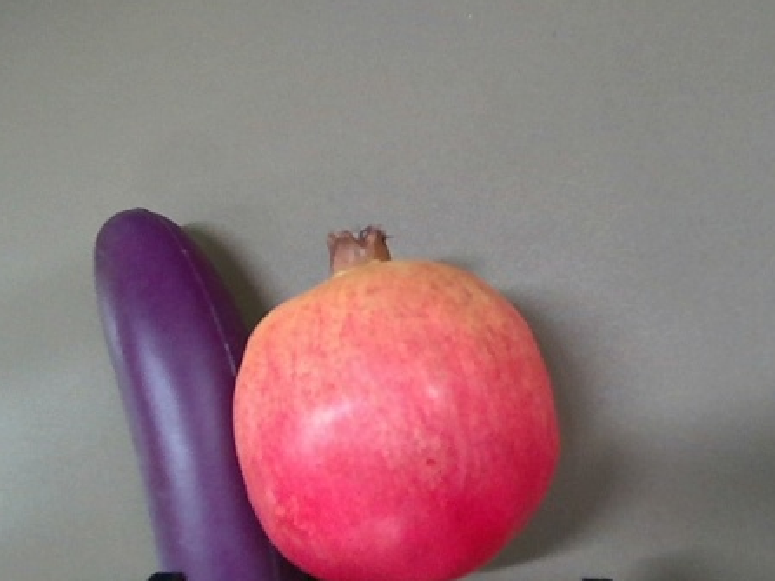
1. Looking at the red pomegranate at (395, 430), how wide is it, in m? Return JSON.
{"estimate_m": 0.075}
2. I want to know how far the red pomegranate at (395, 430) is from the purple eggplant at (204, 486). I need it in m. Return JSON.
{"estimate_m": 0.073}
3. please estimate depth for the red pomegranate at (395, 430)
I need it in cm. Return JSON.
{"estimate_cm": 13.4}
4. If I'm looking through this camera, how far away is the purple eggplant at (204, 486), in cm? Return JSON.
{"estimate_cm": 17.9}
